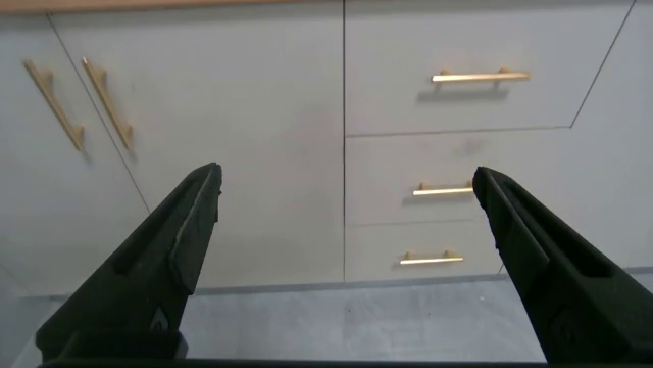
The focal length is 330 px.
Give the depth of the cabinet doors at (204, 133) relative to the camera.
Approx. 54.5cm

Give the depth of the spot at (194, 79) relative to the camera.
Approx. 48.3cm

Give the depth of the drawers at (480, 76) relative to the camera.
Approx. 48.7cm

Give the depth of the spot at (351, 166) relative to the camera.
Approx. 59.8cm

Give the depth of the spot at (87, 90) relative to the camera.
Approx. 49.4cm

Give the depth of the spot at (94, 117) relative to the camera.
Approx. 52.6cm

